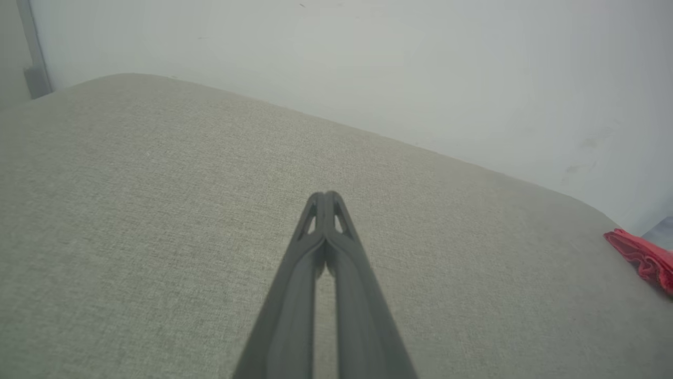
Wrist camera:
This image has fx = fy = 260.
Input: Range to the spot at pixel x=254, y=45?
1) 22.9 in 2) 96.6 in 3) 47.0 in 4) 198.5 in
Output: 1) 22.9 in
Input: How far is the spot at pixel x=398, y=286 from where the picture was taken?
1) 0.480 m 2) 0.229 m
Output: 2) 0.229 m
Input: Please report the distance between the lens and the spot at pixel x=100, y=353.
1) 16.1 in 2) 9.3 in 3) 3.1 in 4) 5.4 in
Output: 4) 5.4 in
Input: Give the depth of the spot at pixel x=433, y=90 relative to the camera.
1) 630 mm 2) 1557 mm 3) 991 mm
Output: 1) 630 mm
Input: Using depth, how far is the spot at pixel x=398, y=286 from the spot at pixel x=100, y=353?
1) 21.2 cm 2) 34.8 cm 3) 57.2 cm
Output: 1) 21.2 cm
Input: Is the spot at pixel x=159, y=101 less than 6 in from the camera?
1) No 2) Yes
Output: 1) No
